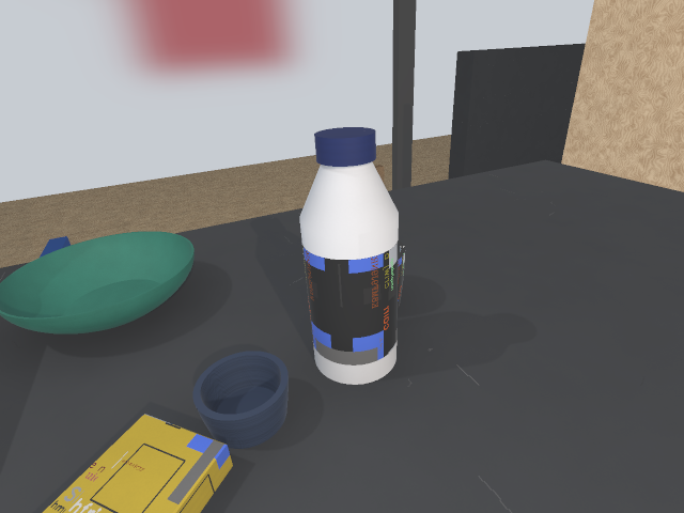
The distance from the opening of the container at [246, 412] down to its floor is 2.1 centimetres.
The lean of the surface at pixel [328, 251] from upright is 0 deg.
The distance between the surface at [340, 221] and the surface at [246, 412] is 10.1 centimetres.
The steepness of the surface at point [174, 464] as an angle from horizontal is 0 deg.
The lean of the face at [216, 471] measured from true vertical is 0 deg.
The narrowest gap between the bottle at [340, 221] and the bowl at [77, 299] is 11.2 centimetres.
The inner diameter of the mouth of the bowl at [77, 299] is 13.4 centimetres.
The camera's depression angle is 27 deg.
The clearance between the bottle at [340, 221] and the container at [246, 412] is 2.5 centimetres.
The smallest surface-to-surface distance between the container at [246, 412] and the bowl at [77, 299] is 8.6 centimetres.
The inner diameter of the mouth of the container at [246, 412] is 4.1 centimetres.
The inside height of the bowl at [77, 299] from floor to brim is 3.3 centimetres.
